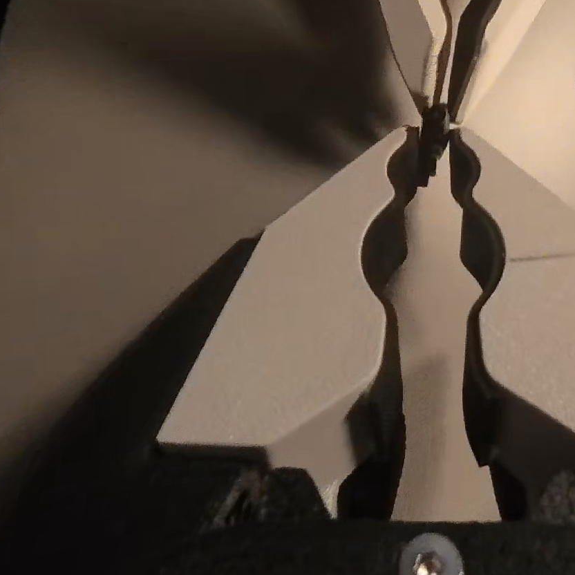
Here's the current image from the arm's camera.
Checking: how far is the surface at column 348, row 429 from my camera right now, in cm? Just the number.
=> 7.4
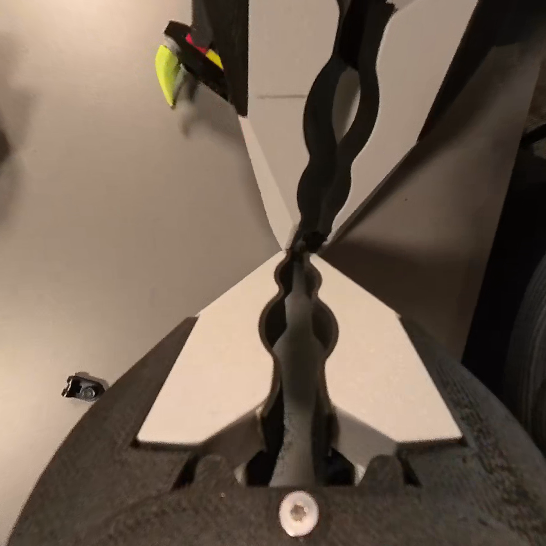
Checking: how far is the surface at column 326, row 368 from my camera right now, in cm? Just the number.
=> 7.8
